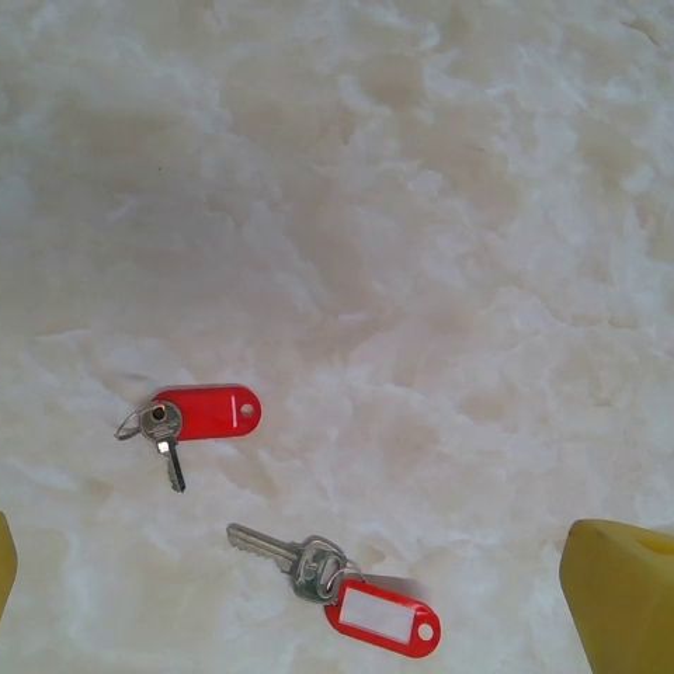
If one sentence says the red tag at pixel <223, 410> is not left of centre and another says the red tag at pixel <223, 410> is not right of centre, which sentence is wrong, the second or the first?
the first
In the camera image, which way should you move to go from the red tag at pixel <223, 410> toward the red-tagged key at pixel <392, 621>, right or left?
right
Turn the image upside down: which of the red-tagged key at pixel <392, 621> or the red tag at pixel <223, 410> would now appear lower?
the red tag
